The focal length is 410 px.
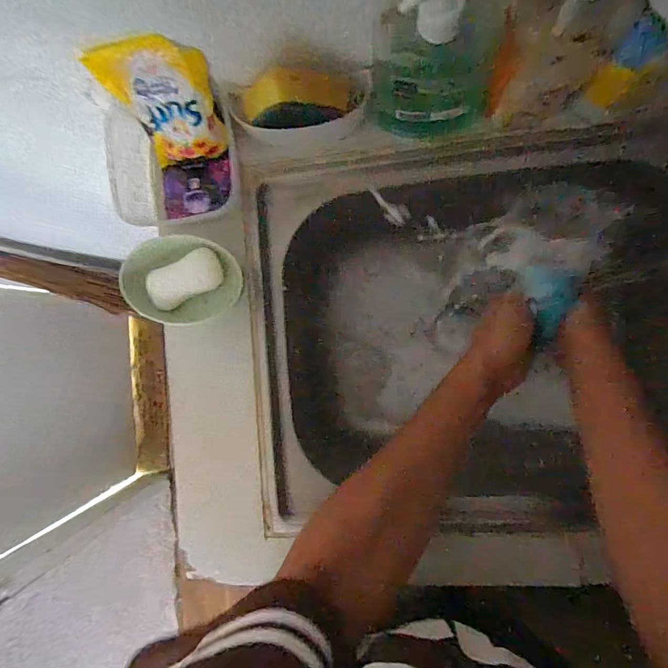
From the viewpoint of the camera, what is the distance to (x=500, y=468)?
0.371 meters

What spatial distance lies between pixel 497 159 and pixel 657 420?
27.3 cm

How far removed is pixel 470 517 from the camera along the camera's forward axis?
1.181 ft

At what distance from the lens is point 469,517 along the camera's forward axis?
36.0 centimetres

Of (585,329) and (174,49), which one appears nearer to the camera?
(174,49)

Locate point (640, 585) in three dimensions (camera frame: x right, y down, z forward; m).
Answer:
(0.222, 0.182, 0.295)

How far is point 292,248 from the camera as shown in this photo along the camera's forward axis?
0.452 m

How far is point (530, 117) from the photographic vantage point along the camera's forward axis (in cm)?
36.9

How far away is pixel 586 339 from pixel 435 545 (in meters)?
0.230

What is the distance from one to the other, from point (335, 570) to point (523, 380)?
240 millimetres

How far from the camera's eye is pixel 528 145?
382 millimetres

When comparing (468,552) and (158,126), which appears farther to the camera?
(158,126)

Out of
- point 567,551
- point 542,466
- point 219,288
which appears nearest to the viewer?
point 567,551

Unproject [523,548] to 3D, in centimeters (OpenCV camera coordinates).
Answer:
(15.9, 17.9, 34.0)

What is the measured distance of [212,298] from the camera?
0.420m

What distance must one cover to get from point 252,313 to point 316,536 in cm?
22.8

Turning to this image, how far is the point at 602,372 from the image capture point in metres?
0.362

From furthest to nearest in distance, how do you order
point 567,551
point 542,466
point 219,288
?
1. point 219,288
2. point 542,466
3. point 567,551

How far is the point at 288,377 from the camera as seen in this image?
0.453 metres

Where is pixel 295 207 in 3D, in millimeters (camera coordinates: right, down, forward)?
(-42, -139, 446)

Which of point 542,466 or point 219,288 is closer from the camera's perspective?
point 542,466

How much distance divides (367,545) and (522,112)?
0.409m

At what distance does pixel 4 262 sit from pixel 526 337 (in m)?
0.478
